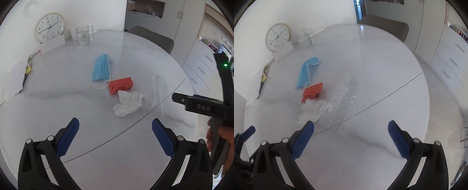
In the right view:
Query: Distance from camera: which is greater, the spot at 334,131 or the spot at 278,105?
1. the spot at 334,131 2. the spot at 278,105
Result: 2
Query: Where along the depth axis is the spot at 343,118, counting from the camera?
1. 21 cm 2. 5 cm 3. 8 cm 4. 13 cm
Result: 1
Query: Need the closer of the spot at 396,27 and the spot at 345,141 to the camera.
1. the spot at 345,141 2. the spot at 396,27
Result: 1
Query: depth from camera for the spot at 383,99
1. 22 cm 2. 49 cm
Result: 1
